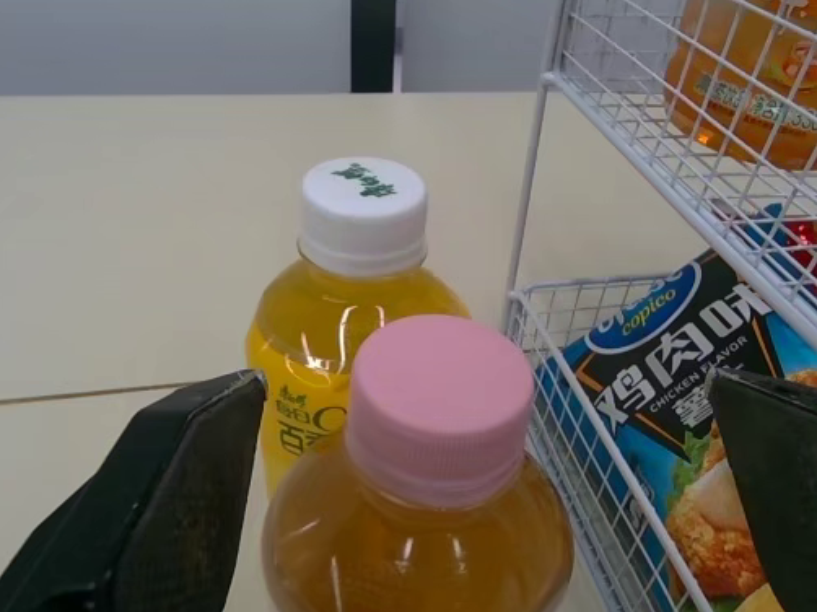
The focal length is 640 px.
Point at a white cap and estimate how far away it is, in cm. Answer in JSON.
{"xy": [363, 218], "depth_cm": 14.0}
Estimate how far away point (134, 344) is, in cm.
32.5
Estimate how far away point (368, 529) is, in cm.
10.8
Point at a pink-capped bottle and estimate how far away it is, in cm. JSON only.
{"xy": [428, 557], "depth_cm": 10.5}
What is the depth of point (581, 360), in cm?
25.8
